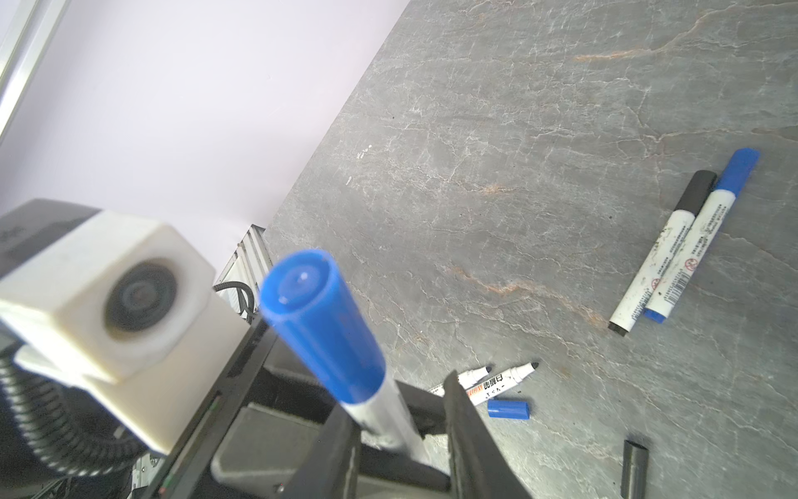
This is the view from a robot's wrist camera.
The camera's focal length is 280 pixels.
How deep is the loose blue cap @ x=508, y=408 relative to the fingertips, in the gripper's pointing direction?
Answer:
9.6 cm
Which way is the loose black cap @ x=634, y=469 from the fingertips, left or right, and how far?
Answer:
right by 16.1 cm
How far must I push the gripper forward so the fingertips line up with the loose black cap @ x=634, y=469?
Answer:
4.3 cm
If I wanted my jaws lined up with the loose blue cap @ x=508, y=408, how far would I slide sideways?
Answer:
right by 9.5 cm
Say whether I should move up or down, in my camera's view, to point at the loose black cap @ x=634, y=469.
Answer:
down
